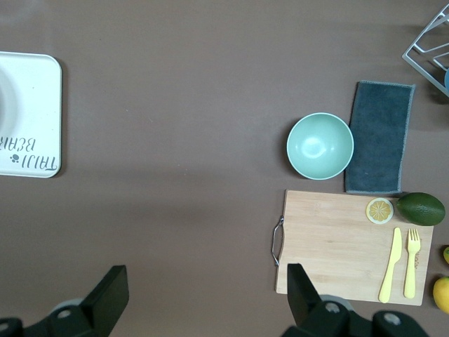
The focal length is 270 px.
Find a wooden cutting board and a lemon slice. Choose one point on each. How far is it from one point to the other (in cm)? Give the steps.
Wooden cutting board: pixel (342, 249), depth ~ 59.3 cm
Lemon slice: pixel (379, 208), depth ~ 58.2 cm
Gap in the image plane ~ 11.9 cm
Depth gap = 59.3 - 58.2 = 1.1 cm
Total distance = sqrt(gap in the image plane**2 + depth gap**2) = sqrt(11.9**2 + 1.1**2) = 12.0 cm
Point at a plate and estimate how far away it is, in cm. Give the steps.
Pixel: (30, 76)
Edge pixels: (30, 54), (30, 176)
Size in the image = 176 - 54 = 122 px
Actual size ~ 26.4 cm
Distance = focal length * actual size / size in the image = 270 * 26.4 / 122 = 58.4 cm
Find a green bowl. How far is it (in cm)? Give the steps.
Pixel: (320, 142)
Edge pixels: (320, 112), (320, 179)
Size in the image = 179 - 112 = 67 px
Actual size ~ 13.4 cm
Distance = focal length * actual size / size in the image = 270 * 13.4 / 67 = 54.0 cm
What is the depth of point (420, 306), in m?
0.61
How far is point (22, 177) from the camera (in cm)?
60.4
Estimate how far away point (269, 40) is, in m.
0.57
